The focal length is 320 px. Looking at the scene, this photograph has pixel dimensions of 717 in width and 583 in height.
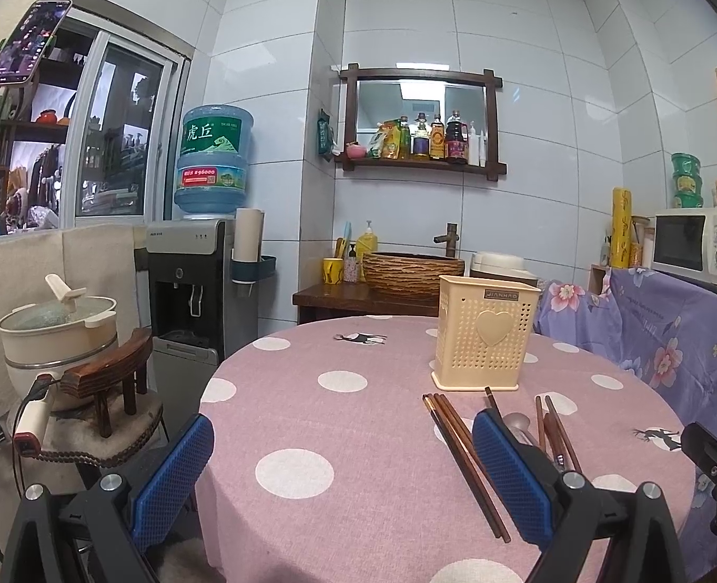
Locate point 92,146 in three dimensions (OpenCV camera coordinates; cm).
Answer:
(-90.6, -53.9, 75.2)

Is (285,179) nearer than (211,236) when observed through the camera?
No

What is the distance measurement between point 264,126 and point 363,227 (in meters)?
0.650

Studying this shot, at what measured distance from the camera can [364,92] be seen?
140.2 centimetres

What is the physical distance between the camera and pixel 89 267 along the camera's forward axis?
0.728m

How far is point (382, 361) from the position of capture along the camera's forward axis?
0.539m

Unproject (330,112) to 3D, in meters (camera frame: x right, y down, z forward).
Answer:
(-0.117, -0.828, 1.320)

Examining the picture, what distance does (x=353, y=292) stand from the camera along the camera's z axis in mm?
1204

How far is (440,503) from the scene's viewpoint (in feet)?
0.722

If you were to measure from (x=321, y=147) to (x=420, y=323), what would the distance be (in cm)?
81.9

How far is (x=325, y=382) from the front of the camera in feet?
1.457

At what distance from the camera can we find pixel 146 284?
0.974 m

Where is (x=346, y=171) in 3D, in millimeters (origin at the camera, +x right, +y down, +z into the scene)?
(-53, -576, 1479)

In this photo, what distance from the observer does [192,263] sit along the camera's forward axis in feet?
3.023

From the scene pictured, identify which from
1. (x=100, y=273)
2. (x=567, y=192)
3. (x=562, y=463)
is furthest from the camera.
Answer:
(x=567, y=192)

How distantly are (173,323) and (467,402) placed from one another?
101.3 centimetres

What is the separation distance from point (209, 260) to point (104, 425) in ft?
2.047

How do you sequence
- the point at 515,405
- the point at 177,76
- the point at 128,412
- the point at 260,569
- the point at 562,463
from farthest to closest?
the point at 177,76
the point at 128,412
the point at 515,405
the point at 562,463
the point at 260,569

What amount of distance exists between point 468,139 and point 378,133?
40.5cm

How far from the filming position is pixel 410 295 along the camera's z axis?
1.088m

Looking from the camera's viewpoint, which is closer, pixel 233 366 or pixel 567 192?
pixel 233 366

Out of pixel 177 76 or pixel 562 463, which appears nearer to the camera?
pixel 562 463

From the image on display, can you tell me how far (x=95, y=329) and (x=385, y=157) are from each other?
49.92 inches
